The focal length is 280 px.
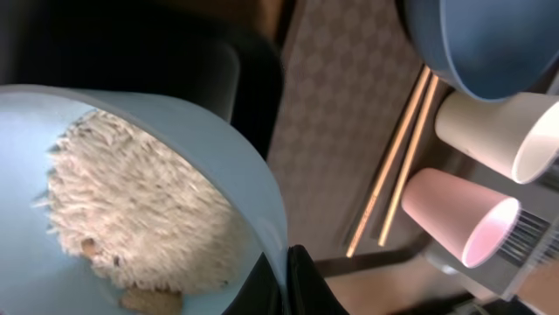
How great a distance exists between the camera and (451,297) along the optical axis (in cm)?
55.7

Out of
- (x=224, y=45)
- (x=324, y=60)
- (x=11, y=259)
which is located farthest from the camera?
(x=324, y=60)

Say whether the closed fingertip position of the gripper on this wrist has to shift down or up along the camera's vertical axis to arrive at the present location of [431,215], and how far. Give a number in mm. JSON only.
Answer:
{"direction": "down", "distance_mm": 23}

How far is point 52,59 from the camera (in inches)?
5.11

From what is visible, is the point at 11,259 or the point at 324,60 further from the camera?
the point at 324,60

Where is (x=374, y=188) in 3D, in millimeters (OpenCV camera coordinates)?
(91, 30, 280)

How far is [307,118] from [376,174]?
0.109 meters

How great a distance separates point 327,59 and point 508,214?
0.224m

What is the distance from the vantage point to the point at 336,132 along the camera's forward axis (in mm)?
232

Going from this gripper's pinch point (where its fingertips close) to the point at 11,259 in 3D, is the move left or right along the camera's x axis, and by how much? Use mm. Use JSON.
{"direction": "left", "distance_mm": 103}

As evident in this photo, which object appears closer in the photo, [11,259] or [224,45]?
[11,259]

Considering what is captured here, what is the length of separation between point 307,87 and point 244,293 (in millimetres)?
163

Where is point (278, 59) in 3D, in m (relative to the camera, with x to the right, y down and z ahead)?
(-0.002, -0.048, 0.139)

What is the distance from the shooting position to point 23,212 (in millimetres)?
110

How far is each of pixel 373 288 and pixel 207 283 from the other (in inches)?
12.36

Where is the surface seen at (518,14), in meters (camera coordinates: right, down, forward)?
(0.211, -0.128, 0.250)

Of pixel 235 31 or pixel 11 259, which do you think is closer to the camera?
pixel 11 259

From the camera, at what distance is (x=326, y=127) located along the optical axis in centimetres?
22.4

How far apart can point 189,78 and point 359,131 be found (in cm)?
14.6

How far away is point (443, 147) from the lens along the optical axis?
316 mm

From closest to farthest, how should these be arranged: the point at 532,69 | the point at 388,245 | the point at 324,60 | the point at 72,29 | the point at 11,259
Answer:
1. the point at 11,259
2. the point at 72,29
3. the point at 324,60
4. the point at 532,69
5. the point at 388,245

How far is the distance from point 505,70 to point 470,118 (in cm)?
4.9

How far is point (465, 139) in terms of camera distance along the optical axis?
0.837ft

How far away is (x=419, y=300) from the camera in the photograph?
484mm

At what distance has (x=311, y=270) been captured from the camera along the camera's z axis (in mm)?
71

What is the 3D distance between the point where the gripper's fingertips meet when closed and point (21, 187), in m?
0.103

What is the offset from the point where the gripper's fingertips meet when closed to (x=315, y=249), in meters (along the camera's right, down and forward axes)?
(0.035, 0.058, 0.188)
